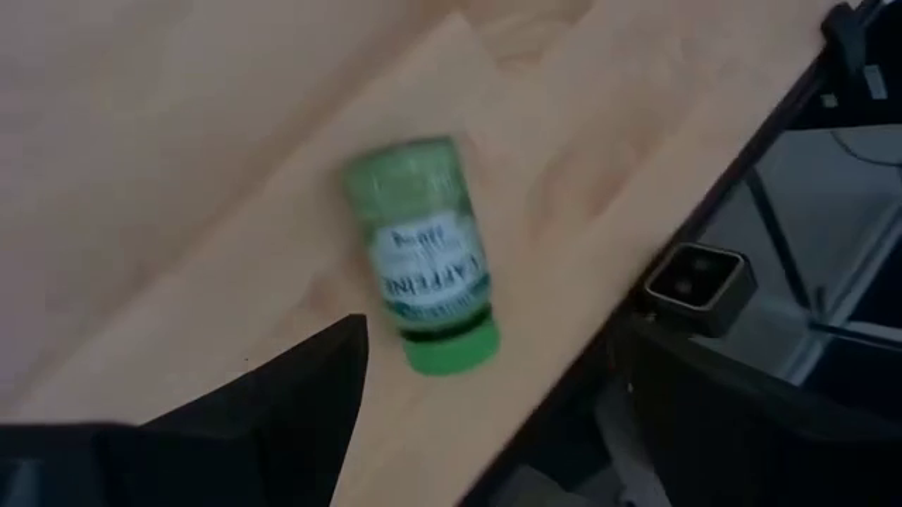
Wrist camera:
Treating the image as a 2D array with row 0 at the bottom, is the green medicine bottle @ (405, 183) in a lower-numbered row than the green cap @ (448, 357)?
No.

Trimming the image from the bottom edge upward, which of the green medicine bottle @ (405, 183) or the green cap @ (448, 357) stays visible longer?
The green medicine bottle.

